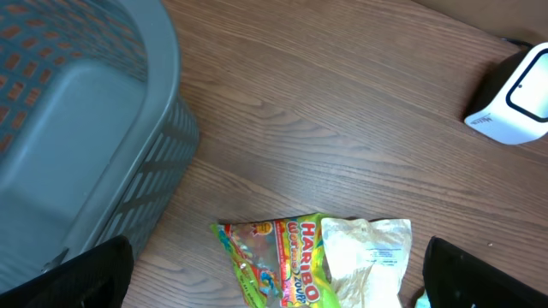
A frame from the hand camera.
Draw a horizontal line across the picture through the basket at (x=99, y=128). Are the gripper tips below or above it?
Below
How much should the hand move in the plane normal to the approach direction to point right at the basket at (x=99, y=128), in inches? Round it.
Left: 11 inches, down: 3 inches
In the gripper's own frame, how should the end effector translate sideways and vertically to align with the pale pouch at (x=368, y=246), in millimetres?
Right: 128 millimetres, down: 209 millimetres
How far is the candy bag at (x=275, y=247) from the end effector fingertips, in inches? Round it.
Approx. 12 inches
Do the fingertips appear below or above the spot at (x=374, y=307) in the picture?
Above
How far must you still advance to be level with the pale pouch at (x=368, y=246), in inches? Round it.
Approx. 9 inches
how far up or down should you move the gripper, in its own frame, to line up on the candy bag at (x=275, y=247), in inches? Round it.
Down: 9 inches
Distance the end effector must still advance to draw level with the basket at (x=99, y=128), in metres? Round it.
Approx. 0.33 metres
